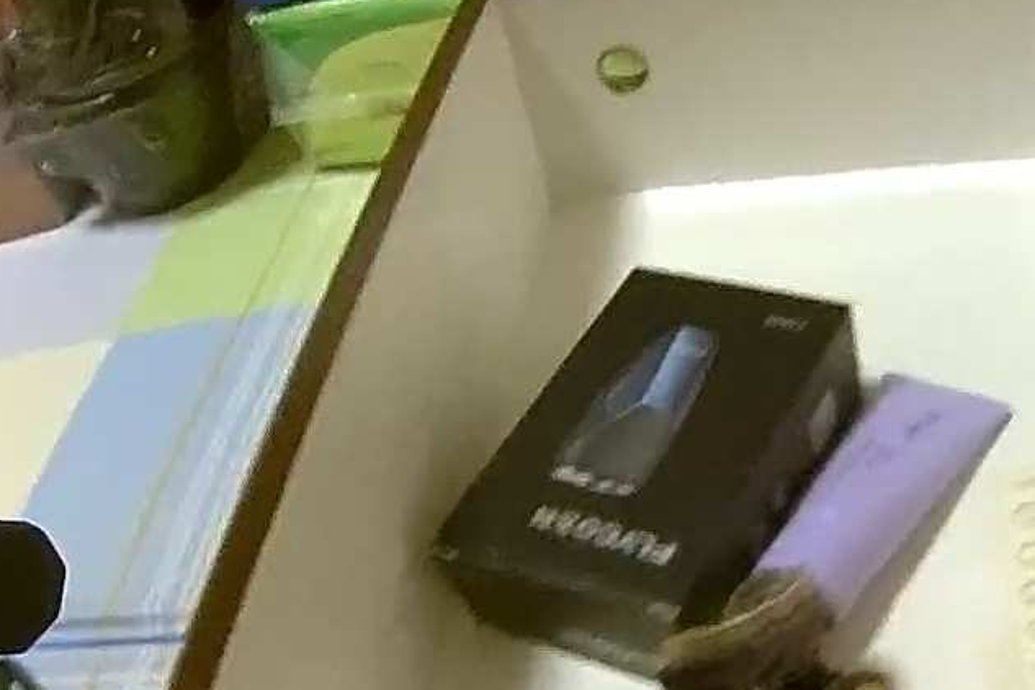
What would the black FLYCO carton seen at (628,504) measure tip to tip? Answer: 5.2 in.
Let me know the depth of the black FLYCO carton seen at (628,504). Answer: 13.3 in.
Report the point-to-point distance between the black FLYCO carton seen at (628,504) and the purple tube seen at (919,437). Answer: 3.9 in.
